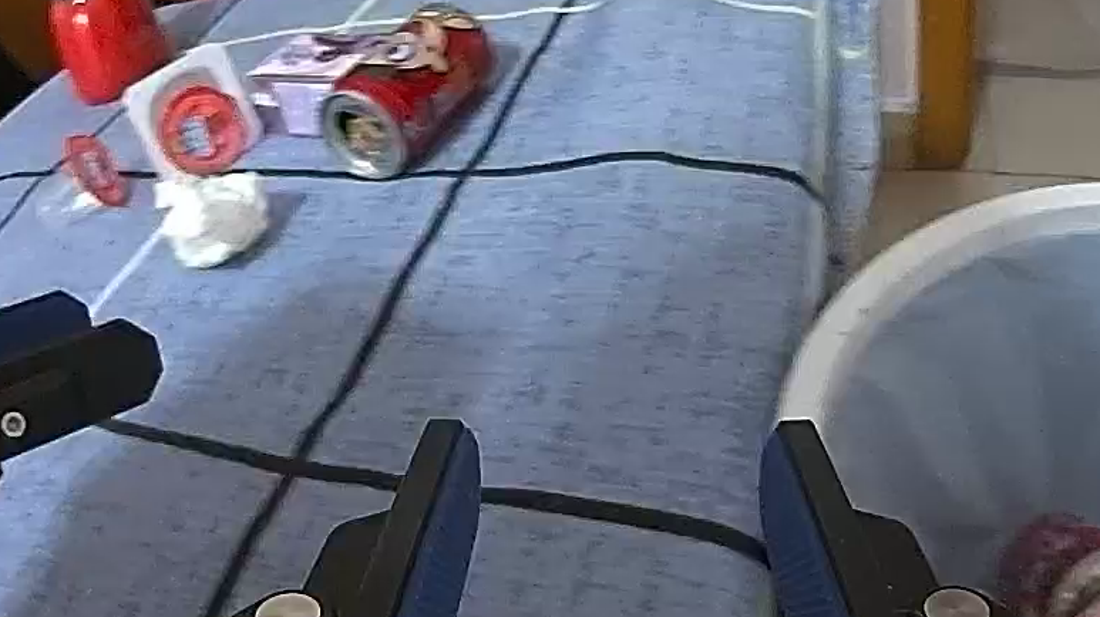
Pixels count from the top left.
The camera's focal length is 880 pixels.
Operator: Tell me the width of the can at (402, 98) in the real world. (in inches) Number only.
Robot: 1.9
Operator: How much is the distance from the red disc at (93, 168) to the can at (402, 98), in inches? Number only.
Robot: 7.7
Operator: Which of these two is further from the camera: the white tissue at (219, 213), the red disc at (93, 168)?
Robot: red disc
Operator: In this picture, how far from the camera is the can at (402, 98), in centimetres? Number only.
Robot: 37.6
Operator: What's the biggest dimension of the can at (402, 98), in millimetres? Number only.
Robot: 96
